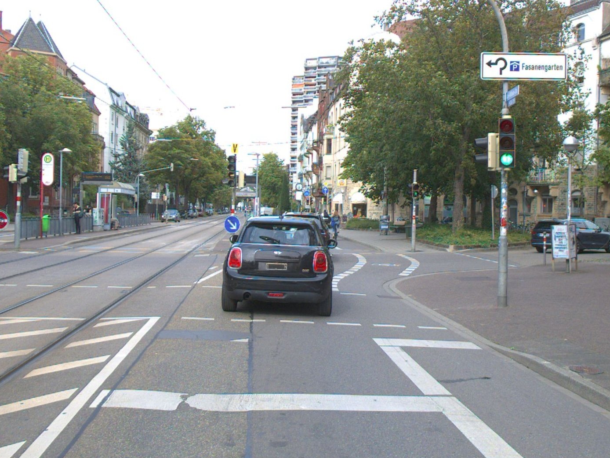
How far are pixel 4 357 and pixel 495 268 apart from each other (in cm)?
1659

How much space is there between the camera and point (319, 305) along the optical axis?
34.5 ft

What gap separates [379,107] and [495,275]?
14.7 metres

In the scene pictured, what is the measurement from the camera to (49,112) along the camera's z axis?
194 feet

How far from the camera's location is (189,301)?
38.8 ft

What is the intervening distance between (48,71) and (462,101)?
49074mm

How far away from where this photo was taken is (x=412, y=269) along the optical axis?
20514mm

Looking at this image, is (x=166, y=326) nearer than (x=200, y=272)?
Yes

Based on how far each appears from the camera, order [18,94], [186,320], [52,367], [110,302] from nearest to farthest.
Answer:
[52,367], [186,320], [110,302], [18,94]

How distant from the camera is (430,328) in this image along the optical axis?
32.8 feet

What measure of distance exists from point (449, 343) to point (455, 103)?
23.6m

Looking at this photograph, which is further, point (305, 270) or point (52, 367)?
point (305, 270)

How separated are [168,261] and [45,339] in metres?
12.3

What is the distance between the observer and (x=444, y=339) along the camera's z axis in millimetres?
9162

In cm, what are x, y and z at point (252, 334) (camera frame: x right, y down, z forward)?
(-67, 127, 907)

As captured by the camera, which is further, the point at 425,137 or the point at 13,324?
the point at 425,137

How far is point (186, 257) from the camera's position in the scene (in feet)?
74.4

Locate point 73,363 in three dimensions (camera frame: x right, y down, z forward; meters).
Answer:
(-2.25, 1.24, 6.95)

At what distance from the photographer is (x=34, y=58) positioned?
6973 centimetres

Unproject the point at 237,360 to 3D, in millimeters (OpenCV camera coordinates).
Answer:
(-699, 1306, 7432)

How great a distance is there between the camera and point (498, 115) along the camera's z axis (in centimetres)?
3227

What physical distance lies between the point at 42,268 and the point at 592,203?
51490 millimetres

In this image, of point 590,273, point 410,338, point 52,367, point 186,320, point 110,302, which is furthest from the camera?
point 590,273
